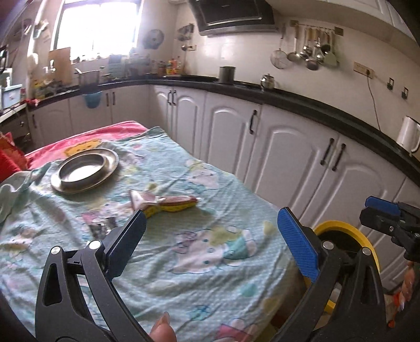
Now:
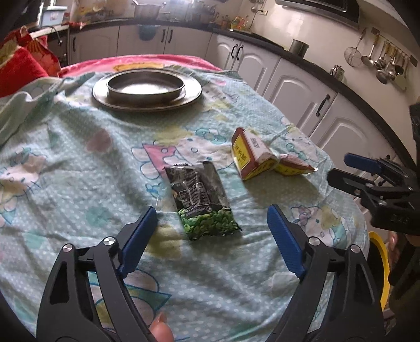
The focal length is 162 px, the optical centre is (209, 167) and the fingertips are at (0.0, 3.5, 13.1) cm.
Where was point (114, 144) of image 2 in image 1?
[66, 216]
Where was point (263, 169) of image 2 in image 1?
[152, 213]
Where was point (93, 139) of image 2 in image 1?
[56, 215]
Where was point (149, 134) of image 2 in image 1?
[85, 206]
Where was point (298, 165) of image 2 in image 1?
[178, 202]
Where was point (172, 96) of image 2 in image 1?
[96, 175]
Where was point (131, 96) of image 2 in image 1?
[73, 183]
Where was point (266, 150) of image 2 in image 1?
[143, 201]
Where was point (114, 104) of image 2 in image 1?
[64, 189]
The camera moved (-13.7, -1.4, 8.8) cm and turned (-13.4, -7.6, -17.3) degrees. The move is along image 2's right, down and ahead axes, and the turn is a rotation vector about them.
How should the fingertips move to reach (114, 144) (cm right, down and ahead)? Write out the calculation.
In image 1: (66, 216)
Lens distortion: too large to triangulate
Estimated depth ≈ 14.1 cm
Right of the camera ≈ -9.6 cm
Down from the camera ≈ -2.3 cm
Offset = (right, down, depth) - fingertips = (-9.6, -2.3, 14.1) - (0.0, 3.5, 13.1) = (-9.6, -5.8, 1.0) cm
Between the fingers? no
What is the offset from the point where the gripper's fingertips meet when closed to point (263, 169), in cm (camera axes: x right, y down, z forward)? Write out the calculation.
In image 1: (152, 213)
Lens distortion: too large to triangulate
Estimated depth ≈ 17.7 cm
Right of the camera ≈ 6.1 cm
Down from the camera ≈ 0.2 cm
Offset = (right, down, depth) - fingertips = (6.1, 0.2, 17.7) - (0.0, 3.5, 13.1) = (6.1, -3.3, 4.6) cm
Between the fingers? no
